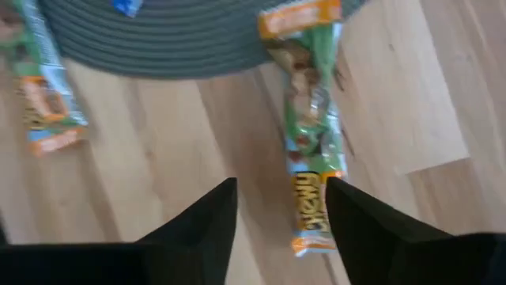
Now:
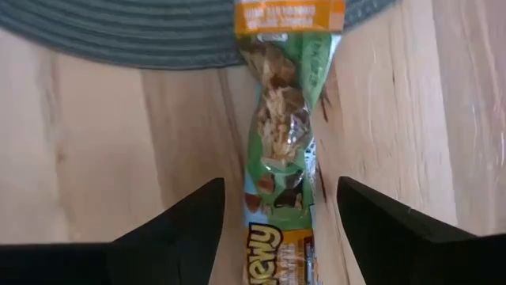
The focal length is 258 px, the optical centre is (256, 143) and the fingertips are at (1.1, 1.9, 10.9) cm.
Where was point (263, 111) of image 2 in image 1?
[291, 88]
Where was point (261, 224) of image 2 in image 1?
[304, 171]
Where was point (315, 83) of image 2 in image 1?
[326, 61]
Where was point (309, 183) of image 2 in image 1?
[335, 137]
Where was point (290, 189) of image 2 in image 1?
[321, 143]
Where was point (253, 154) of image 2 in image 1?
[290, 119]
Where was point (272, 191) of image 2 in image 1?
[308, 146]
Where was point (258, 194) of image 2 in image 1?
[298, 149]
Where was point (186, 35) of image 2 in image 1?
[226, 47]
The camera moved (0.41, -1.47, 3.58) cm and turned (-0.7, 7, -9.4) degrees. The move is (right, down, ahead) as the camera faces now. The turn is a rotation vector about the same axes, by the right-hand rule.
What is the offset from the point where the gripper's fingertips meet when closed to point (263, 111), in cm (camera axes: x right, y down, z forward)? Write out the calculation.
In image 1: (291, 88)
Lens distortion: small
With the camera's turn undone = (291, 88) rotated by (0.7, -7, 9.4) degrees = (268, 89)
Shift in y = 89 - 111 = -22 px
Pixels from centre = 89 - 143 = -54 px
Depth = (focal length * move down - pixels from centre * move ahead) / shift = (258 * (-1.47) - (-54) * 3.58) / (-22) = (-379.26 - (-193.32)) / (-22) = -185.94 / (-22) = 8.5 cm
Right of the camera = (x - centre x) * depth / focal length = (263 - 256) * 8.5 / 258 = 0.2 cm
Down from the camera = (y - centre y) * depth / focal length = (111 - 143) * 8.5 / 258 = -1.1 cm
From the fingertips = (right, down, depth) - fingertips = (0.2, -1.1, 8.5) - (1.1, 1.9, 10.9) = (-0.9, -3.0, -2.4) cm
Would the fingertips close on that exact spot? no
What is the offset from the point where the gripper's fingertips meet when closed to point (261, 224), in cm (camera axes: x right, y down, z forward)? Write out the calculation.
In image 1: (304, 171)
Lens distortion: small
With the camera's turn undone = (304, 171) rotated by (0.7, -7, 9.4) degrees = (267, 172)
Shift in y = 172 - 224 = -52 px
Pixels from centre = 172 - 143 = 29 px
Depth = (focal length * move down - pixels from centre * move ahead) / shift = (258 * (-1.47) - 29 * 3.58) / (-52) = (-379.26 - 103.82) / (-52) = -483.08 / (-52) = 9.3 cm
Right of the camera = (x - centre x) * depth / focal length = (261 - 256) * 9.3 / 258 = 0.2 cm
Down from the camera = (y - centre y) * depth / focal length = (224 - 143) * 9.3 / 258 = 2.9 cm
From the fingertips = (right, down, depth) - fingertips = (0.2, 2.9, 9.3) - (1.1, 1.9, 10.9) = (-0.9, 1.0, -1.6) cm
Would the fingertips close on that exact spot? yes
